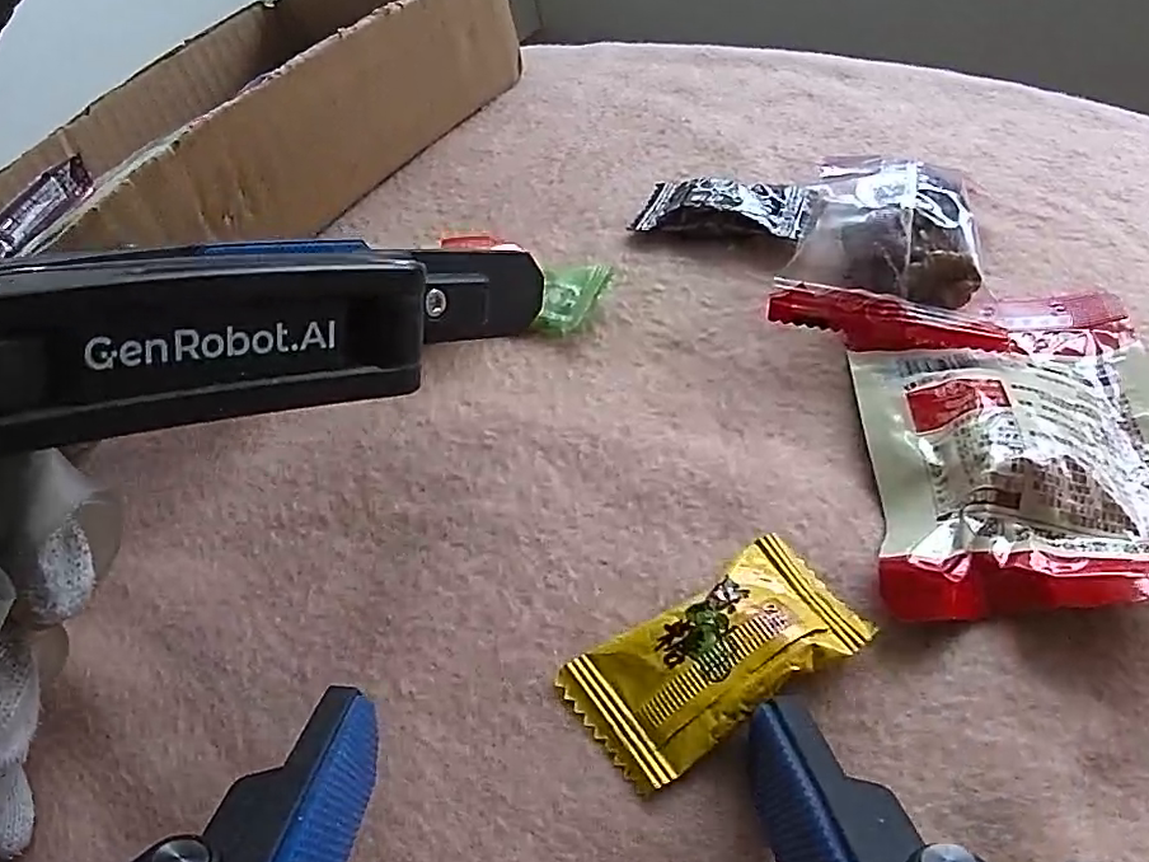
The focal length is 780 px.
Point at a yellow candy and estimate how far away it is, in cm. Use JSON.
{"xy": [708, 657], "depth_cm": 12.1}
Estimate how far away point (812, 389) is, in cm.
16.6
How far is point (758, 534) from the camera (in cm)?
14.3
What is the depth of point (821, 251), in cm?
17.0
